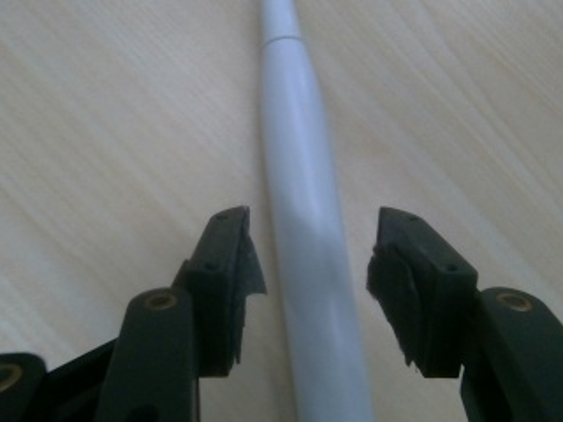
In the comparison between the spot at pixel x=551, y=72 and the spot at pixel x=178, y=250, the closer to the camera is the spot at pixel x=178, y=250.
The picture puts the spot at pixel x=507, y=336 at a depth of 5.9 cm.
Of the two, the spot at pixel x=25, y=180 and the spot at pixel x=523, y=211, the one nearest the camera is the spot at pixel x=25, y=180.
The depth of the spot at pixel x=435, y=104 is 16.8 cm.
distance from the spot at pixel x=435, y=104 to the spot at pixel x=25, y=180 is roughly 16.9 cm
